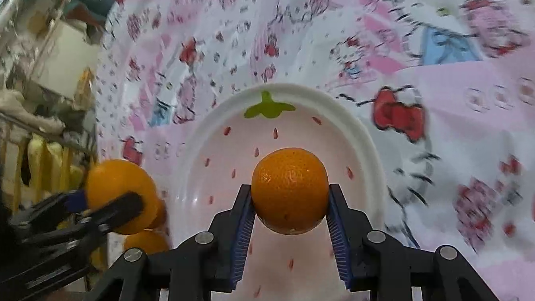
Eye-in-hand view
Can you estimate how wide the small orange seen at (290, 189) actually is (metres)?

Best guess: 0.04 metres.

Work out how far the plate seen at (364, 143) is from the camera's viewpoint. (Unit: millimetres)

158 millimetres, roughly.

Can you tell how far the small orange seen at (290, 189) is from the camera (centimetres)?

It's roughly 10 centimetres from the lens.

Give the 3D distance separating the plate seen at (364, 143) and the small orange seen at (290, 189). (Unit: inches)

Straight line: 3 inches.

